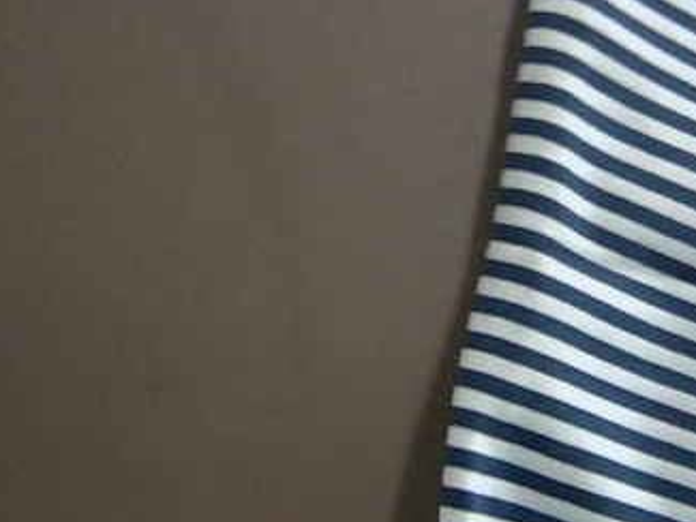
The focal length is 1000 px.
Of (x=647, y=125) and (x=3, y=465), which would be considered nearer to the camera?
(x=3, y=465)

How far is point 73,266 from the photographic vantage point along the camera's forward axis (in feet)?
0.549

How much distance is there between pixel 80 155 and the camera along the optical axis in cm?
16.8

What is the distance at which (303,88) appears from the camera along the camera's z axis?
0.174m

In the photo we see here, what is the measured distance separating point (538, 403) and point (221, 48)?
3.29 inches

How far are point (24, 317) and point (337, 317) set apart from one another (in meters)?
0.052

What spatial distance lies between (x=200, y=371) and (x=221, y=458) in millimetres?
15

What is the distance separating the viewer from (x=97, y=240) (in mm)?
168

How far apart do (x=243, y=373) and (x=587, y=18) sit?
91 millimetres

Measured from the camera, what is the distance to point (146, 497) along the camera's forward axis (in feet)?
0.553

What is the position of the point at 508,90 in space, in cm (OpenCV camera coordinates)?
(2.9, -3.1, 18.0)

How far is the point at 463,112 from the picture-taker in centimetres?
17.8

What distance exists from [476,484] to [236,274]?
0.182 ft

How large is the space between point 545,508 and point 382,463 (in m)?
0.030

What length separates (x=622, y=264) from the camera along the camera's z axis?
185 millimetres

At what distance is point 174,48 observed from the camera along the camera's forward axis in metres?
0.171

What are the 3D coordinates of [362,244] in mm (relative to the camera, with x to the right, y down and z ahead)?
(3, -3, 175)

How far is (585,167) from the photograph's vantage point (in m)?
0.183

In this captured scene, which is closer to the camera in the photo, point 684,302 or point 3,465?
point 3,465

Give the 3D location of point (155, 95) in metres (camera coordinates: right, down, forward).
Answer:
(-0.033, -0.028, 0.170)
